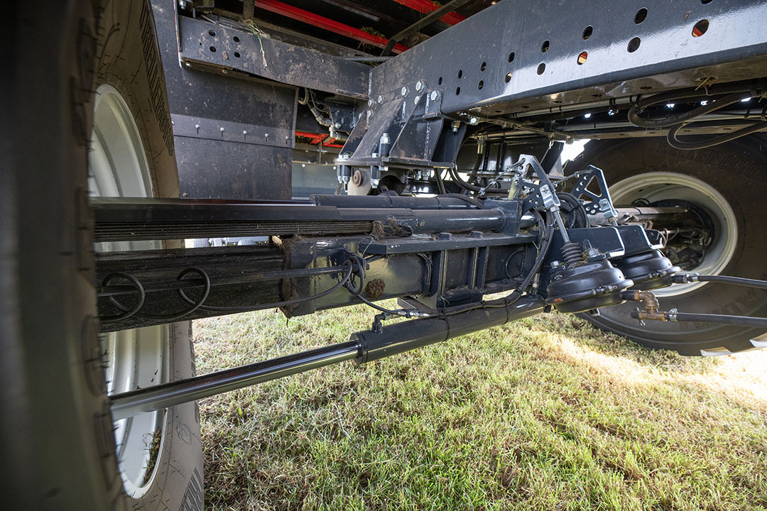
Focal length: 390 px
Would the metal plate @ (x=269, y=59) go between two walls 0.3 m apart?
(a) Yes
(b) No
(a)
